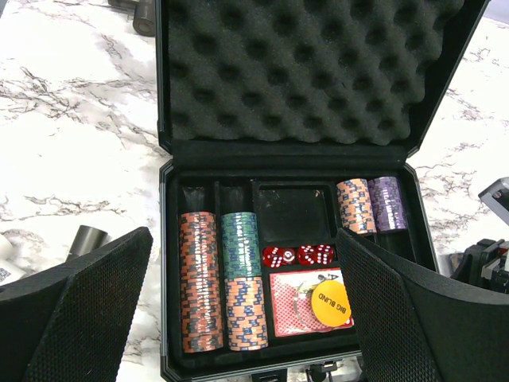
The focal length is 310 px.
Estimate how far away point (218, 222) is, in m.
0.339
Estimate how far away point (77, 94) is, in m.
0.373
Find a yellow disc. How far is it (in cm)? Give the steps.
Position in the image: (329, 298)
Edges: (324, 281), (336, 326)
Apparent size = √((336 - 324)² + (326 - 281)²) = 47 px
Physical size ≈ 4.8 cm
Depth = focal length · physical size / apparent size = 310 · 4.8 / 47 = 31.7 cm
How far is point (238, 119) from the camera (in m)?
0.342
